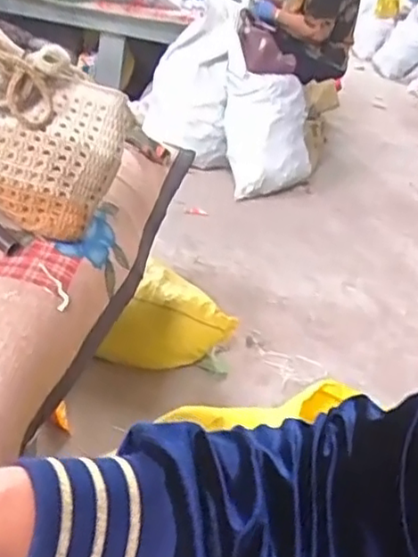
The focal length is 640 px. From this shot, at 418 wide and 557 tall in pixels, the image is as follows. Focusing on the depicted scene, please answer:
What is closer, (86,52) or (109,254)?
(109,254)

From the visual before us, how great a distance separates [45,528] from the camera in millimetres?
256

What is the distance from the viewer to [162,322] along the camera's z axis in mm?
1301

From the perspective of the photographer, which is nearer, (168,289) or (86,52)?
(168,289)

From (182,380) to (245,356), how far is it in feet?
0.652

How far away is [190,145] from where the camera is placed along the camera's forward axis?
7.457 feet

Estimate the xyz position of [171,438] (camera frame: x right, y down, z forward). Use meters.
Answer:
(-0.017, 0.072, 0.293)

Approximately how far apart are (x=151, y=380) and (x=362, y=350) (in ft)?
1.954

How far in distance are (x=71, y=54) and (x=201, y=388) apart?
1.726 m

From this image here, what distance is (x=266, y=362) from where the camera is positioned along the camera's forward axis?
4.737 feet

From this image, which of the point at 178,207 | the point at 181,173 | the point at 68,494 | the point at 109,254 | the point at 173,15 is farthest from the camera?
the point at 173,15

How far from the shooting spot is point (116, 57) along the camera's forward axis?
238.9cm

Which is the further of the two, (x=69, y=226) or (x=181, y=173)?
(x=181, y=173)

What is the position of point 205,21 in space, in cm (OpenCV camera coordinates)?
(-1.3, -94.8, 235.9)

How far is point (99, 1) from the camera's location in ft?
7.232

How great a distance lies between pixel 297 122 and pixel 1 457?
1.960m

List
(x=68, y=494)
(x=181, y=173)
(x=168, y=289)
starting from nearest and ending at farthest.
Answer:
1. (x=68, y=494)
2. (x=181, y=173)
3. (x=168, y=289)

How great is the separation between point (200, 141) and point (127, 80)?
443 millimetres

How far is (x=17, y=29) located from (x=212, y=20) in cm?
73.0

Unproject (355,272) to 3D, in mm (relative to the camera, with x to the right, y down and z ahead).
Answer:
(417, -18, 1859)

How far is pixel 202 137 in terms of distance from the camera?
7.349 ft

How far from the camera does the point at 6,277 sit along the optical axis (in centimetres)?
56.1

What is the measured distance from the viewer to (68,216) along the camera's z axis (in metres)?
0.631
